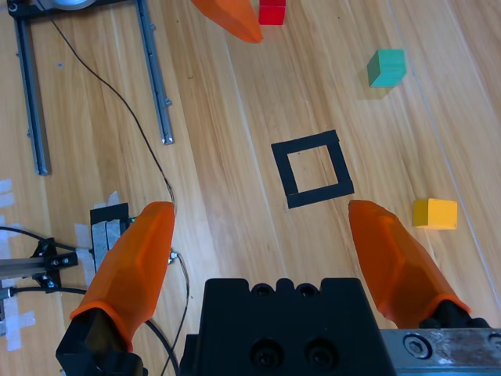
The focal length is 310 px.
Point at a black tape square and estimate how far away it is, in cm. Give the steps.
Location: (327, 139)
Edge pixels: (305, 137), (321, 201)
Span in the image = √((321 - 305)² + (201 - 137)²) = 66 px
Real span ≈ 10.1 cm
Depth = focal length · real span / span in the image = 310 · 10.1 / 66 = 47.4 cm
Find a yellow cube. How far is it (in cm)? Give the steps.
Location: (434, 213)
Edge pixels: (434, 199), (434, 229)
Span in the image = 229 - 199 = 30 px
Real span ≈ 4.1 cm
Depth = focal length · real span / span in the image = 310 · 4.1 / 30 = 42.4 cm
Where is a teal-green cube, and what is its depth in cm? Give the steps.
Location: (387, 70)
Edge pixels: (367, 68), (405, 68)
Span in the image = 405 - 367 = 38 px
Real span ≈ 5.6 cm
Depth = focal length · real span / span in the image = 310 · 5.6 / 38 = 45.7 cm
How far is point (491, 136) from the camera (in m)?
0.476
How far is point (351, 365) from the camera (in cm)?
6.2
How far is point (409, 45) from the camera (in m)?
0.501
